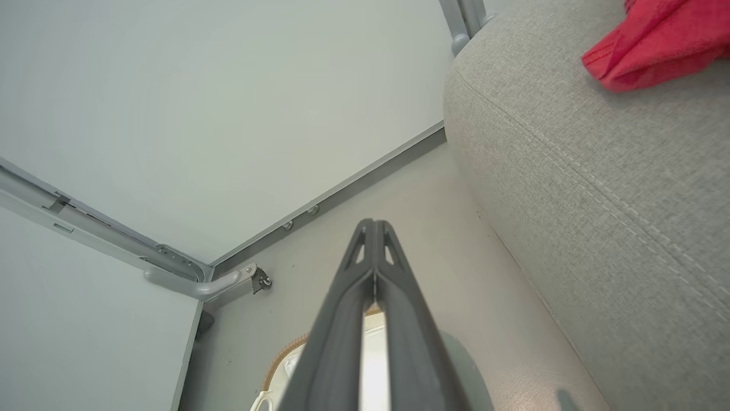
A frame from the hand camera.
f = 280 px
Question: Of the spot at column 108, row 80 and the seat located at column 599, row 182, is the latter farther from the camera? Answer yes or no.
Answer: No.

